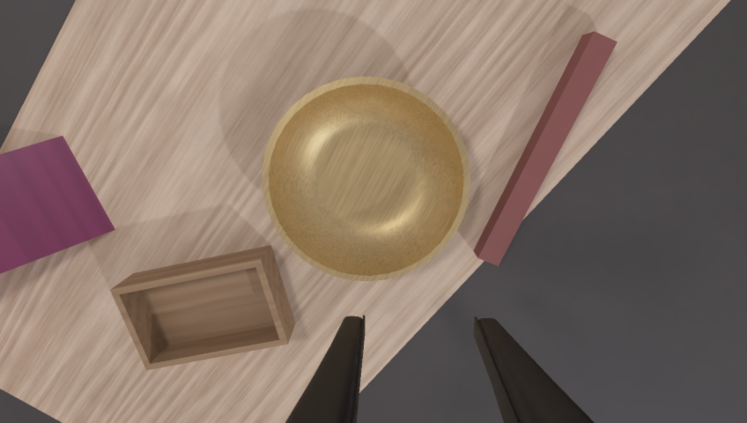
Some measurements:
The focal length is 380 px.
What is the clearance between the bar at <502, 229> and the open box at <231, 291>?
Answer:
4.2 inches
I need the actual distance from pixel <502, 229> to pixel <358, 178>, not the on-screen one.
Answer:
3.0 inches
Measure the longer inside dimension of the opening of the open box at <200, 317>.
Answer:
2.9 inches
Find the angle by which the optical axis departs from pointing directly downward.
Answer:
16°
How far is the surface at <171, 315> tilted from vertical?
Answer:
90°
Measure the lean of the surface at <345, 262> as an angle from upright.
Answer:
33°
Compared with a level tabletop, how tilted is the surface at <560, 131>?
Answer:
0°
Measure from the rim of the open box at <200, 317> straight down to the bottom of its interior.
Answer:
0.6 inches
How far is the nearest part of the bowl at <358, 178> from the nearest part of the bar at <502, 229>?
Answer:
1.0 inches
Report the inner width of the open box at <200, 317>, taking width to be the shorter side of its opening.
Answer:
1.7 inches
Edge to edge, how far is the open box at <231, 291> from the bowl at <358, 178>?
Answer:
0.7 inches
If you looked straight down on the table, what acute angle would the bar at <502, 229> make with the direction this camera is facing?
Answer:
20°
